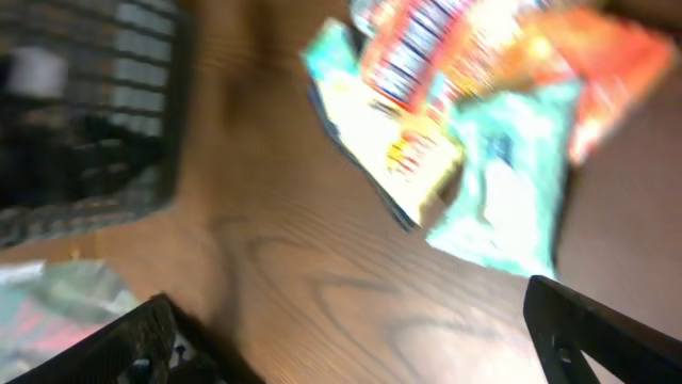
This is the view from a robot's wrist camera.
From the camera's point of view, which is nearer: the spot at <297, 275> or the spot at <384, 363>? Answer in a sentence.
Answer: The spot at <384, 363> is the nearer one.
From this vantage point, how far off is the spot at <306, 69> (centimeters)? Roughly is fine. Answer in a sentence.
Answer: The spot at <306, 69> sits about 37 cm away.
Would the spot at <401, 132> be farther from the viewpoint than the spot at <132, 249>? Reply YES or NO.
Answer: NO.
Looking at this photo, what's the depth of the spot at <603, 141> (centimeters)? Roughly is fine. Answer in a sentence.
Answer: It's roughly 21 cm from the lens.
